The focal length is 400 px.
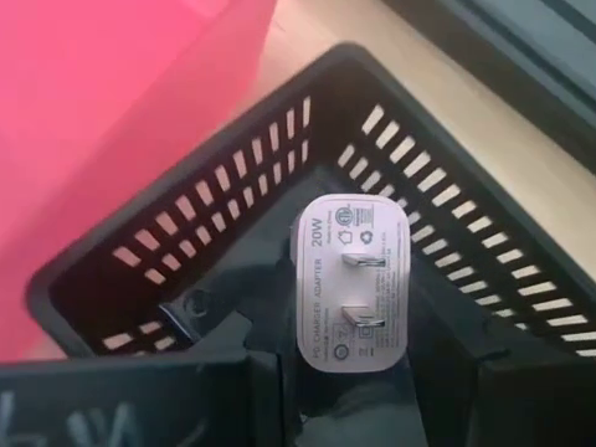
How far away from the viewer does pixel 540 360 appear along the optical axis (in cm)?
6.4

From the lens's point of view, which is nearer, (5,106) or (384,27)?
(5,106)

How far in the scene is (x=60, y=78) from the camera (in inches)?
6.24

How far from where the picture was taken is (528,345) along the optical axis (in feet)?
0.213

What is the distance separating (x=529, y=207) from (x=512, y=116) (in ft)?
0.143

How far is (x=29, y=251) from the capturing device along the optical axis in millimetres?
142

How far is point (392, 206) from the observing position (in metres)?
0.102

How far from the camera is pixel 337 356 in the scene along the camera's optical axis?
0.095 meters

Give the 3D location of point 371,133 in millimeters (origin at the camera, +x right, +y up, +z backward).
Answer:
(25, 30, -135)

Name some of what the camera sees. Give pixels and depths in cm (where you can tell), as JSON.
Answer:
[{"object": "black slatted basket", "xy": [440, 248]}, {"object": "small white plug adapter", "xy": [350, 288], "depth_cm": 9.8}, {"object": "bin", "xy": [42, 112], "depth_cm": 15.5}]

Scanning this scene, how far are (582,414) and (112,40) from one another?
0.617 ft

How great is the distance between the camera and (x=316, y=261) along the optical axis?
0.098 metres

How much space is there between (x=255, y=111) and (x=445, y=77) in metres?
0.114

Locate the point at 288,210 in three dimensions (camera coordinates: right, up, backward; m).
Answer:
(-0.004, 0.005, -0.159)

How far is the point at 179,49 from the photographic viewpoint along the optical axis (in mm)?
167

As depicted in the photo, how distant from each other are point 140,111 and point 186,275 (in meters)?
0.067

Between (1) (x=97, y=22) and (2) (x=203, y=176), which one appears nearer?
(2) (x=203, y=176)

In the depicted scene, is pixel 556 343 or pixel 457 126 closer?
pixel 556 343
